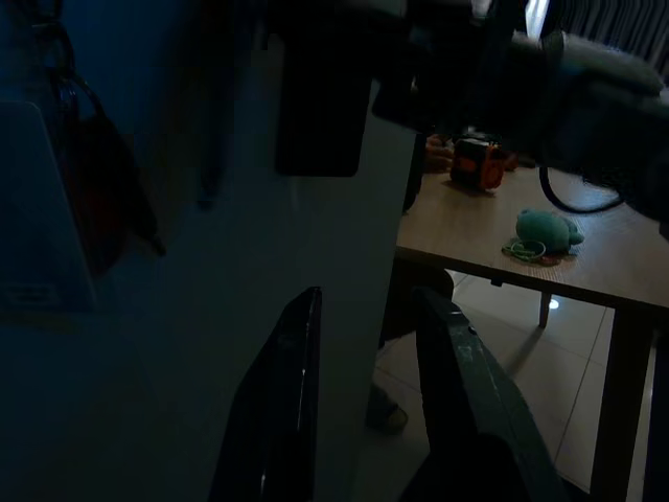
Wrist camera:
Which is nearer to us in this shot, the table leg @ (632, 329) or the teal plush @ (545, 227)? The table leg.
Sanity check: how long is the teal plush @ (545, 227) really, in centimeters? 8.3cm.
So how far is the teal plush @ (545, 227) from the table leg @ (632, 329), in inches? 6.5in.
